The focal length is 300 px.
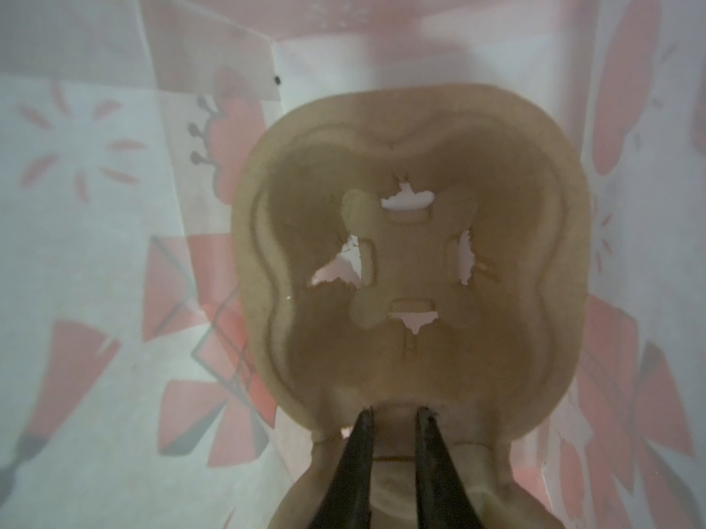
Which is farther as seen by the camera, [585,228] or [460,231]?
[460,231]

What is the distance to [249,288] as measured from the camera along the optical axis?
0.096 m

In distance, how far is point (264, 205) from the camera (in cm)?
8.9

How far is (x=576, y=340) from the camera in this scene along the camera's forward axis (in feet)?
0.262

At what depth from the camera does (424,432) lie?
0.261ft

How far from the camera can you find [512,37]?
3.79 inches

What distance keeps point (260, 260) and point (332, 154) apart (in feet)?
0.121

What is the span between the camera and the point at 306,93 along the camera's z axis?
4.65 inches

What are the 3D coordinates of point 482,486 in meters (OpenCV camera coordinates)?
(0.037, 0.059, 0.081)

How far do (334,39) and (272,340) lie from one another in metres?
0.103

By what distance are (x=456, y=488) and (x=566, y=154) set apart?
0.254ft

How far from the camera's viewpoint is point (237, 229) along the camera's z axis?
3.60 inches

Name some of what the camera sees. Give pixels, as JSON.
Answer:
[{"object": "cardboard cup tray", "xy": [407, 256]}, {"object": "bag", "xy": [81, 238]}]

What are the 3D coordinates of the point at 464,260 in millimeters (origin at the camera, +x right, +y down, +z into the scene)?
(49, -2, 122)

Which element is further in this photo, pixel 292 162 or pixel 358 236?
pixel 358 236

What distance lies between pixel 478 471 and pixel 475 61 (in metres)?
0.128

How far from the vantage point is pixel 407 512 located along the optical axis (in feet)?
0.279
